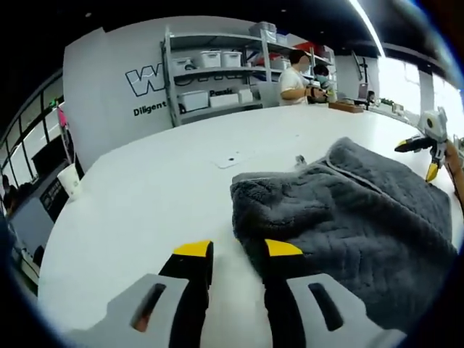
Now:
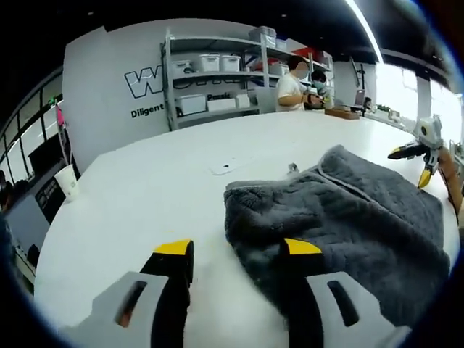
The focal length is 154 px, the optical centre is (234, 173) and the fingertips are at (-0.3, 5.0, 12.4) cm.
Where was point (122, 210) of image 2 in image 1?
[125, 208]
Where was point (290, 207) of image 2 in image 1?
[300, 200]
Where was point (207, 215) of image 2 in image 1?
[213, 211]
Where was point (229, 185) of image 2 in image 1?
[236, 177]
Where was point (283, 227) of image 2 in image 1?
[295, 221]
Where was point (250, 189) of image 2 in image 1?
[258, 181]
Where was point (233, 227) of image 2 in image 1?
[240, 222]
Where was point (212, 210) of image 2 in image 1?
[218, 206]
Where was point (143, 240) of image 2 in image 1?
[147, 238]
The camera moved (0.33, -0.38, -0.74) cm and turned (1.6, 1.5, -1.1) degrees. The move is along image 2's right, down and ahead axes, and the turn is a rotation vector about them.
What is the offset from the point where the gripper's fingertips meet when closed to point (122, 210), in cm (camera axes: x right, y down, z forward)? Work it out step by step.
Match in image 1: (125, 208)
Lens distortion: too large to triangulate
Estimated depth ≈ 20.4 cm
Right of the camera ≈ -19.2 cm
Down from the camera ≈ 6.3 cm
Offset = (right, down, depth) − fingertips = (-19.2, 6.3, 20.4) − (-0.3, 5.0, 12.4) = (-18.9, 1.3, 8.0) cm
Between the fingers? no
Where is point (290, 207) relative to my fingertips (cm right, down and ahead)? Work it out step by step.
Match in image 1: (300, 200)
Lens distortion: small
Without the rotation = (300, 200) rotated by (-1.6, -1.5, 1.1) degrees = (295, 205)
Shift in x = 295 − 290 = 5 px, too small to triangulate
Estimated depth ≈ 17.0 cm
Right of the camera ≈ 6.5 cm
Down from the camera ≈ 4.1 cm
Offset = (right, down, depth) − fingertips = (6.5, 4.1, 17.0) − (-0.3, 5.0, 12.4) = (6.8, -0.9, 4.6) cm
Between the fingers? no
